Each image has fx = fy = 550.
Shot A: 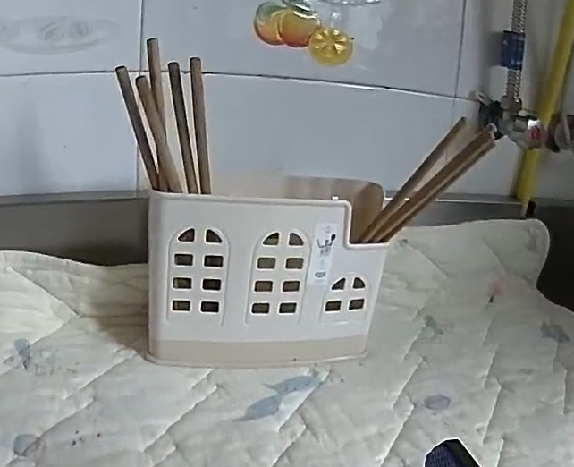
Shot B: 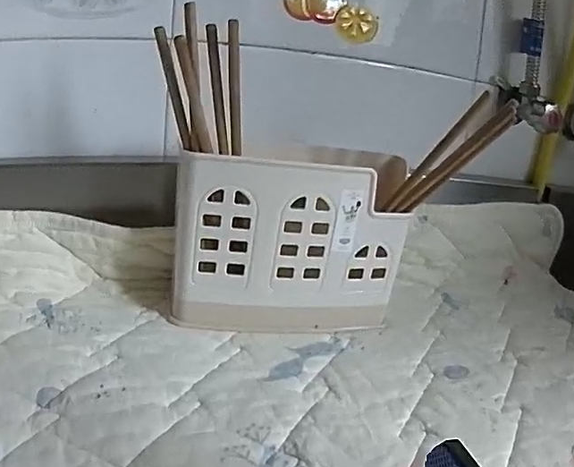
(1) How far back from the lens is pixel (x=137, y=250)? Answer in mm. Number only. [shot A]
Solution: 476
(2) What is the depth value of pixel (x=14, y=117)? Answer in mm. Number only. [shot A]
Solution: 422
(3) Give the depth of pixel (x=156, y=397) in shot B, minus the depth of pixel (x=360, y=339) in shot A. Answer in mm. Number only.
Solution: -129
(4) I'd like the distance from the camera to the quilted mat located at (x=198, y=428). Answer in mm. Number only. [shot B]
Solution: 321
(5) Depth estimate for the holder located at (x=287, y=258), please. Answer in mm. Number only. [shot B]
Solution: 431
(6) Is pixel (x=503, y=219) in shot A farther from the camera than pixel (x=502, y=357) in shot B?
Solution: yes
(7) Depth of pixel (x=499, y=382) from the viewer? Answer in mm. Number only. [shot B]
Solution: 420
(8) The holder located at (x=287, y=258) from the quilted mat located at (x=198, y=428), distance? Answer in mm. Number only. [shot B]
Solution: 158
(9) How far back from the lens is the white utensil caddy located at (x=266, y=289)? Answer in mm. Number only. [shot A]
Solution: 421
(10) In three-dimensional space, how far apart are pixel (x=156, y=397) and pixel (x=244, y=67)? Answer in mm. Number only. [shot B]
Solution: 303
